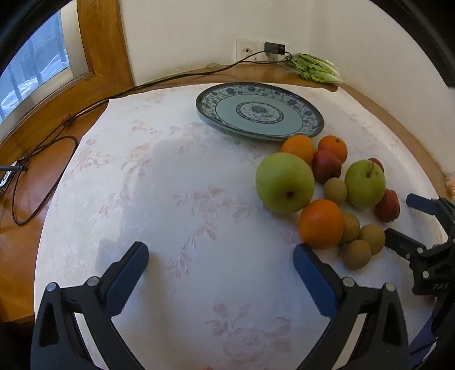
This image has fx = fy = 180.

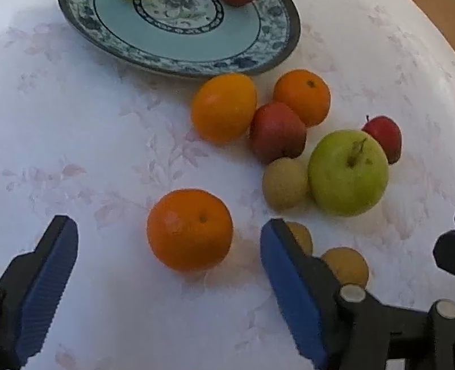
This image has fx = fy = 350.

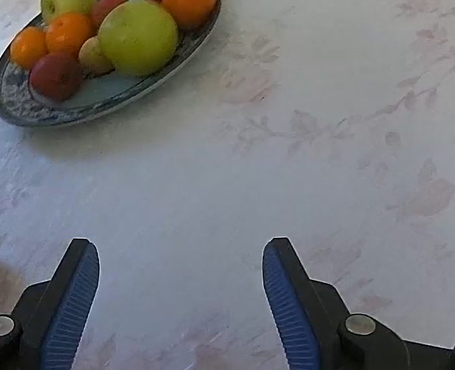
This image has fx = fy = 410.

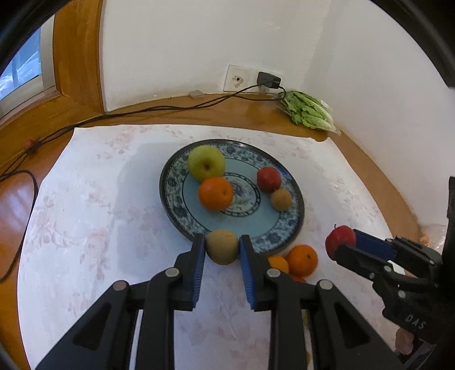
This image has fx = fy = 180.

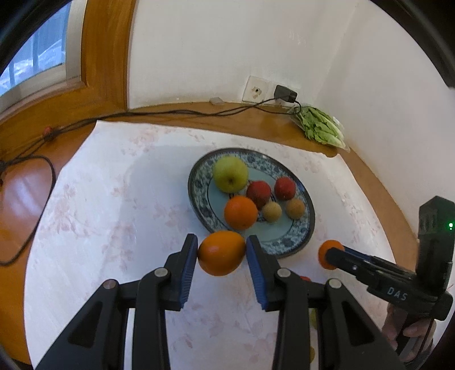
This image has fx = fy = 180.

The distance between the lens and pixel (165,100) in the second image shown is seven inches.
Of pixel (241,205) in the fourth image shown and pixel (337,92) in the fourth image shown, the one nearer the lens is pixel (241,205) in the fourth image shown.
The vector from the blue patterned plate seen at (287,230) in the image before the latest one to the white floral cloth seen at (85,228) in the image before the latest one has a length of nine inches.
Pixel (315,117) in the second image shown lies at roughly eight inches from the camera.
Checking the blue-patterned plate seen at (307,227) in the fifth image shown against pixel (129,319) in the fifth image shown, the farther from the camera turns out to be the blue-patterned plate seen at (307,227) in the fifth image shown.
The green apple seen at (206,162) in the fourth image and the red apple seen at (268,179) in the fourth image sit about three inches from each other.
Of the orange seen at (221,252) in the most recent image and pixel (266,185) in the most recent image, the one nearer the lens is the orange seen at (221,252) in the most recent image.
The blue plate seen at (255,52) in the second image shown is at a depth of nine inches.
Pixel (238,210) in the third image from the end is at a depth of seven inches.
